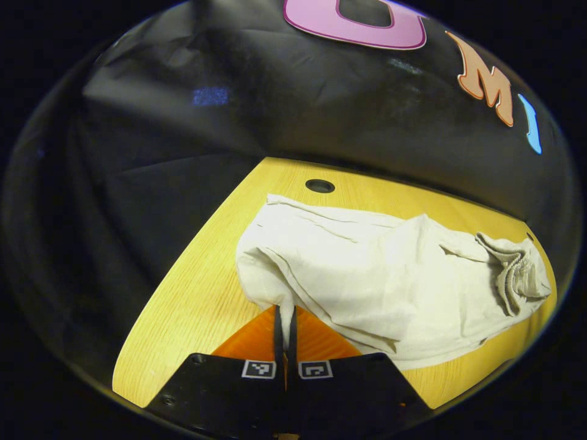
- For this image, determine the depth of the spot at pixel (309, 364). No need to be exact. Answer in a sentence.
- I'd estimate 0.06 m.
- Taking the spot at pixel (347, 357) as the closer one, how much farther is the spot at pixel (252, 335)? No need to be exact. Tell me briefly.
- Roughly 0.03 m farther from the camera.
- Estimate the true distance between the spot at pixel (309, 364) and the spot at pixel (299, 345). No need to be exact. Answer in a sentence.
- The distance is about 0.02 m.
- Camera distance of the spot at pixel (318, 335)? No need to be exact. Tell me briefly.
- 0.09 m.
- i need the depth for the spot at pixel (293, 346)
No need to be exact. Answer in a sentence.
- The spot at pixel (293, 346) sits about 0.08 m away.
- Say the depth of the spot at pixel (322, 346). No need to be exact. Answer in a sentence.
- It's 0.08 m away.
